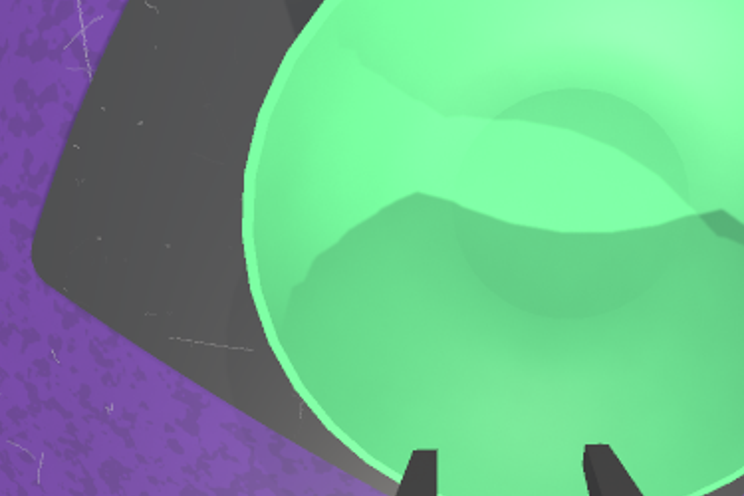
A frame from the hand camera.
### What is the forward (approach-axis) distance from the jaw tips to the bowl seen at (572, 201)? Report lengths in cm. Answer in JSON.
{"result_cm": 8.4}

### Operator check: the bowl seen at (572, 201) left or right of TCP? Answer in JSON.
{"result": "right"}

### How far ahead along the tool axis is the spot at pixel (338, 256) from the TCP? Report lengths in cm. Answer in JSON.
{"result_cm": 6.7}

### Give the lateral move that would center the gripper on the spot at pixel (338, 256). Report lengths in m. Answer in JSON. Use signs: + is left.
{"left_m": 0.046}

